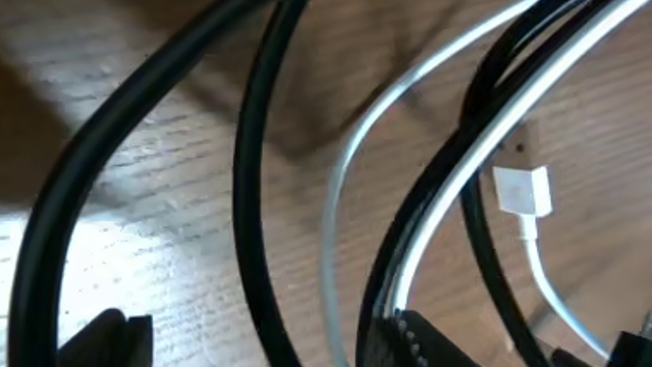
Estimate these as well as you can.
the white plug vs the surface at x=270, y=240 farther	white plug
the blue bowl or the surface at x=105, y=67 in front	Not in frame.
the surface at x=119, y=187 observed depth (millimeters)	105
